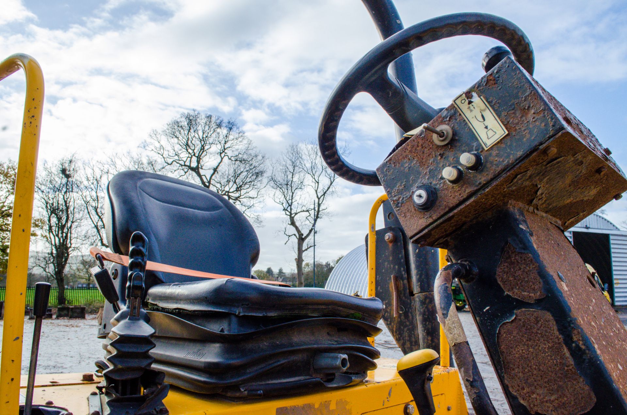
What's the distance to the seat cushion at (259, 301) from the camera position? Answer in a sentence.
That's 44.2 in.
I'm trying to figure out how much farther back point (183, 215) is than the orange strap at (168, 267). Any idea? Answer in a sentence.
It's 14.3 in farther away.
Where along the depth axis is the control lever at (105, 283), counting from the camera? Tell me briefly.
Roughly 44.0 in from the viewpoint.
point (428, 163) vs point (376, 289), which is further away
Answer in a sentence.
That would be point (376, 289).
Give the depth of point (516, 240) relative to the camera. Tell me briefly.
Roughly 40.1 in from the viewpoint.
